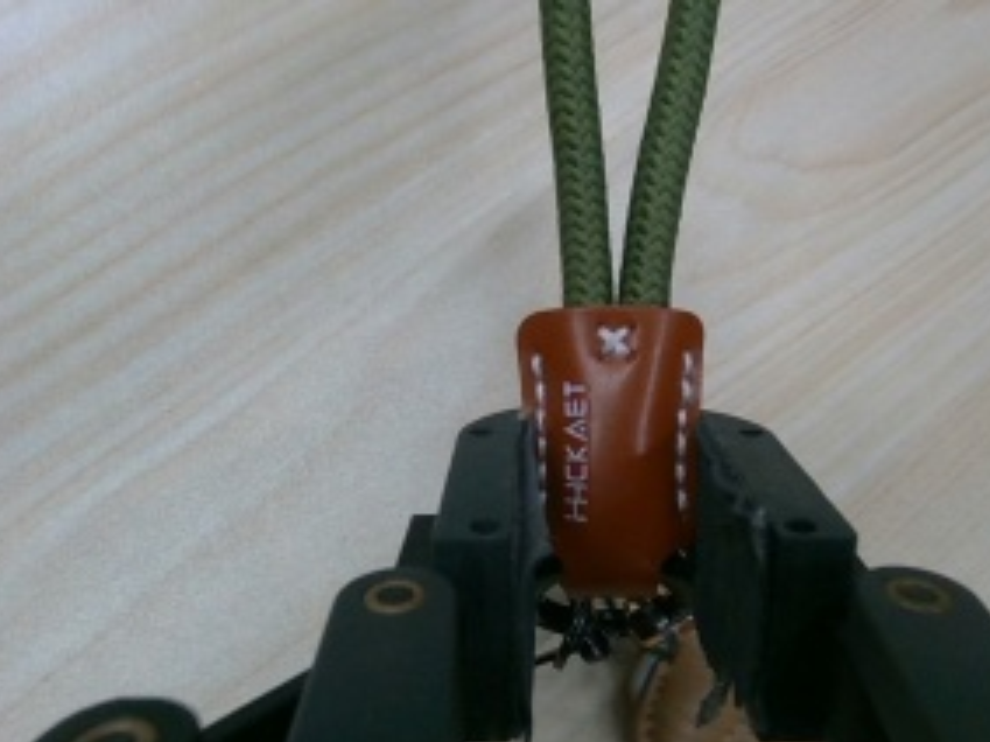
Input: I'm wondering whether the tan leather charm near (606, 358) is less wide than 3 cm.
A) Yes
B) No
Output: A
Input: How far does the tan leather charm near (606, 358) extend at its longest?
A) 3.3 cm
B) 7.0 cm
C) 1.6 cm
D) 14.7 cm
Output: A
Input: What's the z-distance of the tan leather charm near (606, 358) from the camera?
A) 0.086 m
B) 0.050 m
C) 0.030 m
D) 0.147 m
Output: A
